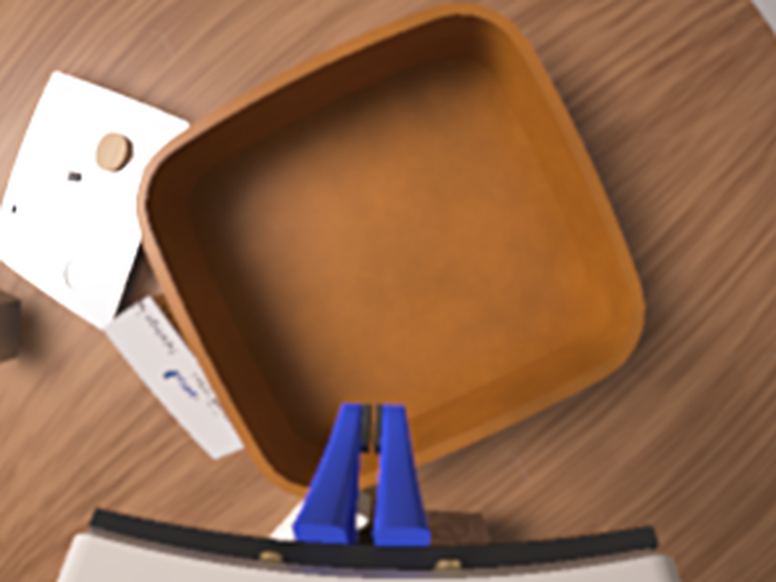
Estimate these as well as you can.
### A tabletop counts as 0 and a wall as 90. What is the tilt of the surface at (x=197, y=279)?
89 degrees

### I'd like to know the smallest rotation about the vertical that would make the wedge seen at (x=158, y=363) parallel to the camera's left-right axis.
64 degrees

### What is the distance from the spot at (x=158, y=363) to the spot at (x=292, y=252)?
10.6 cm

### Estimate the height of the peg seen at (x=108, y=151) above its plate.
1.0 cm

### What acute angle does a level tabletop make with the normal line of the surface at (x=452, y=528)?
0 degrees

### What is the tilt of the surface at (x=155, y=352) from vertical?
69 degrees

